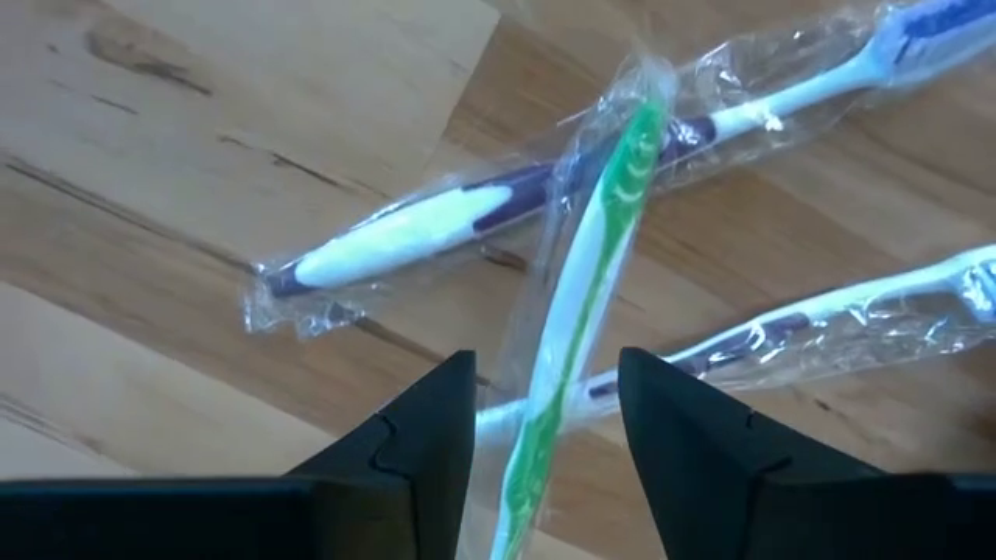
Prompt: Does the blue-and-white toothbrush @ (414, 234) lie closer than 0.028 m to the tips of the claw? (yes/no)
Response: no

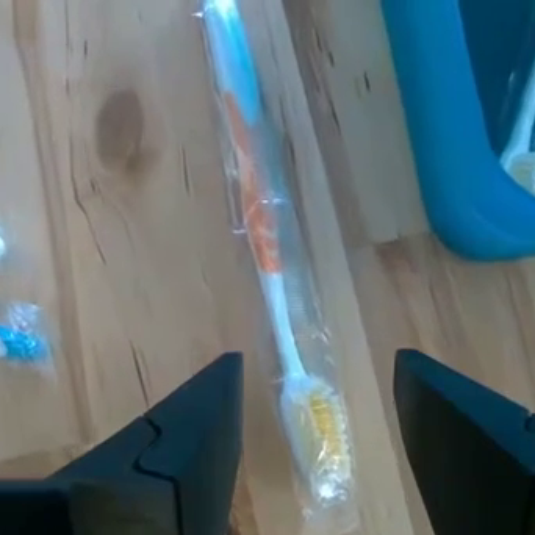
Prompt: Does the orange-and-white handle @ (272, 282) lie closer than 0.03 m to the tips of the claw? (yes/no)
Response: no

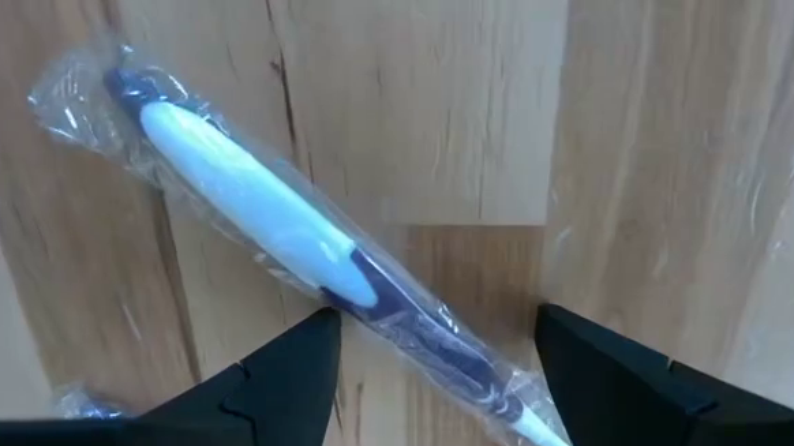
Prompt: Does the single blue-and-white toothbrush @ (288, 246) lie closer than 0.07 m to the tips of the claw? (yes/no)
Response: yes

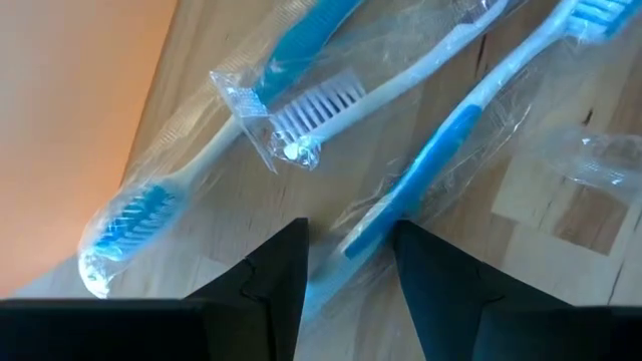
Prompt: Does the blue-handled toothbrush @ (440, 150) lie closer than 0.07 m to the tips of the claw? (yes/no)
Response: yes

